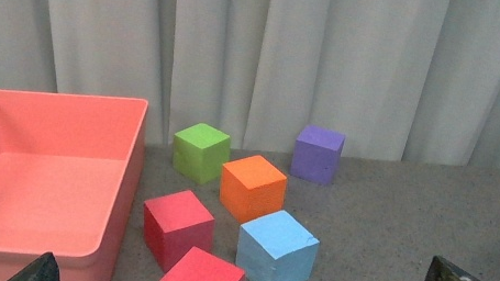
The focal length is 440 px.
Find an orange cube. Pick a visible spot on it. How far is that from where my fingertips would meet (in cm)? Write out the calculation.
Where the fingertips would meet: pixel (242, 269), depth ≈ 10.2 cm
Orange cube: pixel (254, 186), depth ≈ 53.3 cm
Ahead = object depth - fingertip depth = 53.3 - 10.2 = 43.1 cm
Right of the fingertips ≈ 5.8 cm
Down from the fingertips ≈ -2.3 cm
Total distance = sqrt(ahead^2 + right^2 + down^2) = sqrt(43.1^2 + 5.8^2 + (-2.3)^2) = 43.5 cm
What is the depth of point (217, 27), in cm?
61.7
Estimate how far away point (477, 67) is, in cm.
63.5
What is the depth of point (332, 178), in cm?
65.2
